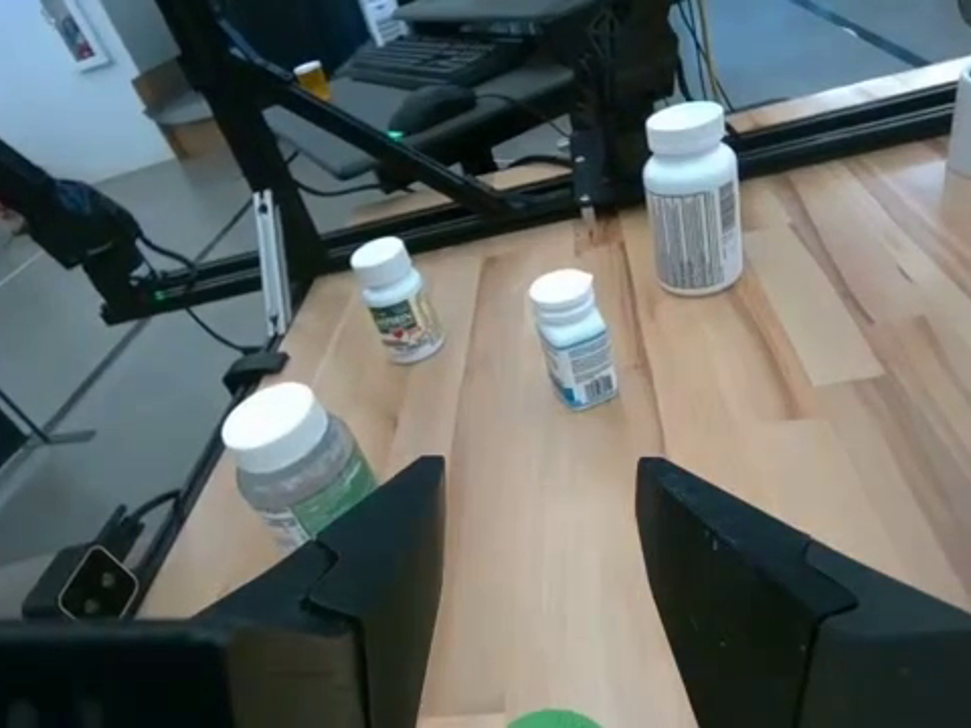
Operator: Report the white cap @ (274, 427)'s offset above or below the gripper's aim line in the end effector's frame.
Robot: Down: 8.2 cm.
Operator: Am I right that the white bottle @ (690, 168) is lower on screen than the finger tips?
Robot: No.
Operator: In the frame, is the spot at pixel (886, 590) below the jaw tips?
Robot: Yes.
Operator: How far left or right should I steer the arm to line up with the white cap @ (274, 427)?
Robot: Left: 11.4 cm.
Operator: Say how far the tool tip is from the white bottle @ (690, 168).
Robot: 39.0 cm.
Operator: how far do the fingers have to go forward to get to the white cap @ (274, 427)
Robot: 18.9 cm.
